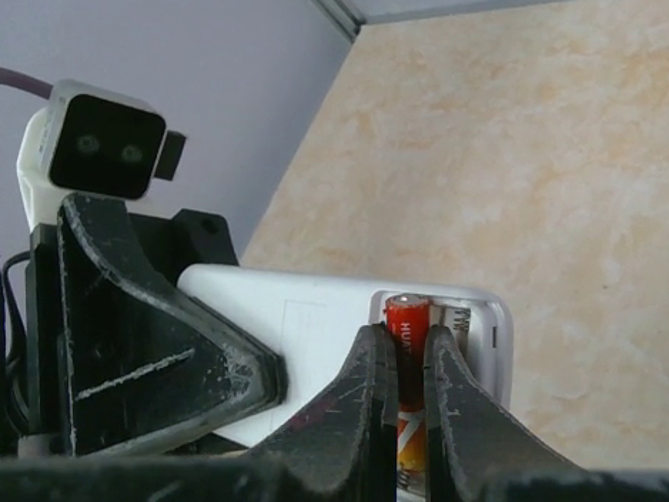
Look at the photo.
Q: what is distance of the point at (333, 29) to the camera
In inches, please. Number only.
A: 35.2
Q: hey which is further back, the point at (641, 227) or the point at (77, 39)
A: point at (77, 39)
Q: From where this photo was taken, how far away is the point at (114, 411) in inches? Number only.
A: 8.3
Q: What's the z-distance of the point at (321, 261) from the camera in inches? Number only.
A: 26.7
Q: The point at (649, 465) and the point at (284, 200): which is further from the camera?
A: point at (284, 200)
